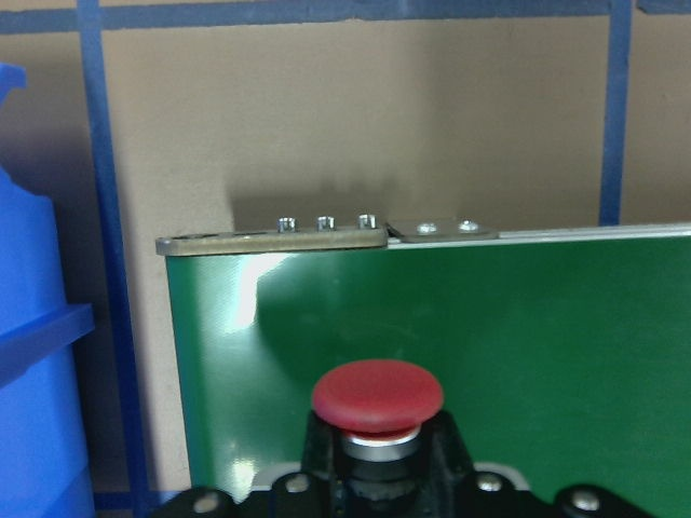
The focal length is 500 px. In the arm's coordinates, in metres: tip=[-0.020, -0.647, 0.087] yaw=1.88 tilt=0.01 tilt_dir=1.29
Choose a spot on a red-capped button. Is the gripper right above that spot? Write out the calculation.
Red-capped button: pixel (368, 396)
Going straight down, the gripper lands at: (387, 440)
Error right in the image: about -0.006 m
Error up in the image: about 0.023 m
Image right, in the arm's axes = (cos(yaw), sin(yaw)) = (cos(1.88), sin(1.88)) = (-0.304, 0.953)
Image up, in the arm's axes = (-sin(yaw), cos(yaw)) = (-0.953, -0.304)
Move = error right * image right + error up * image up = -0.006 * (-0.304, 0.953) + 0.023 * (-0.953, -0.304) = (-0.020, -0.013) m
Goal = tip + move = (-0.020, -0.647) + (-0.020, -0.013) = (-0.040, -0.660) m
Distance to move = sqrt((-0.020)^2 + (-0.013)^2) = 0.024 m
Lined up (within 0.02 m)? 0.024 >= 0.02, so no
